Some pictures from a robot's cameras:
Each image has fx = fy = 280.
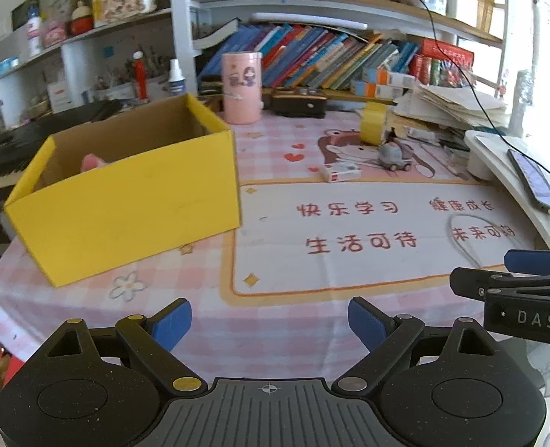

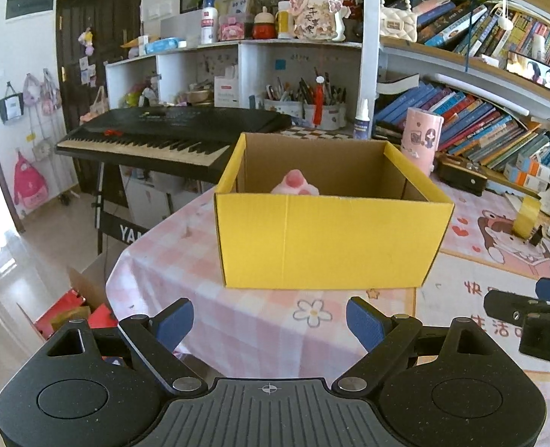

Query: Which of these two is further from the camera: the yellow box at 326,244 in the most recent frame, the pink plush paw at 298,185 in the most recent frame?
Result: pink plush paw
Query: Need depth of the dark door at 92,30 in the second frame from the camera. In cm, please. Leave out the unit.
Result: 125.5
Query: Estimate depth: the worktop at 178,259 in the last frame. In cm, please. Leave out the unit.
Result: 34.7
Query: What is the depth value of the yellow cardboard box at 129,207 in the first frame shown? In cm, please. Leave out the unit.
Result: 24.2
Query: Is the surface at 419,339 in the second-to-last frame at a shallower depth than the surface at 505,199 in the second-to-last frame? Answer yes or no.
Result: Yes.
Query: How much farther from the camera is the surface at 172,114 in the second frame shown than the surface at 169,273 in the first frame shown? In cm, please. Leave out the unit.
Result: 60.1
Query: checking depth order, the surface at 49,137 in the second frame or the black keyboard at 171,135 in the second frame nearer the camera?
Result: black keyboard at 171,135 in the second frame
